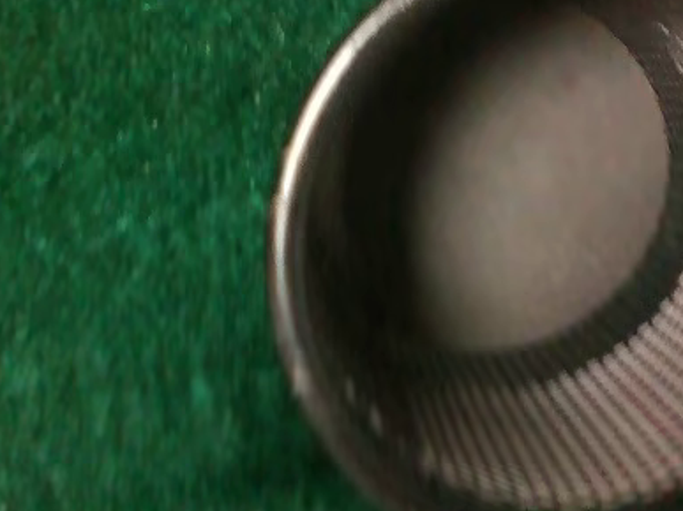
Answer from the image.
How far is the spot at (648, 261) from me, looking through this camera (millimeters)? ~229 mm
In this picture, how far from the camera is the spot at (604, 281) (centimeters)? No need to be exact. ~23 cm
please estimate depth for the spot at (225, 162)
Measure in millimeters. ~233 mm
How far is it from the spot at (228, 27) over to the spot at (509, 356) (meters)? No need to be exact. ~0.09 m
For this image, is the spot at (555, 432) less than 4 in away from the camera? no
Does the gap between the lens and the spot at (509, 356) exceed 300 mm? no
